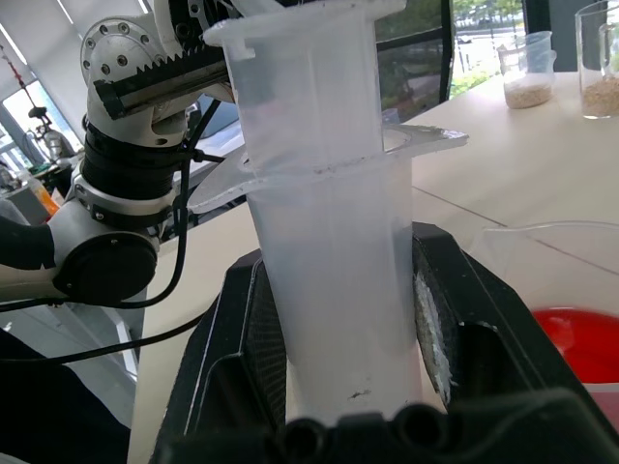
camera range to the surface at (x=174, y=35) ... 0.175m
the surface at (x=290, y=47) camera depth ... 0.065m
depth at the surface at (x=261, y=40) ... 0.065m
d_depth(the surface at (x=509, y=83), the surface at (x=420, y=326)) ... 0.509m
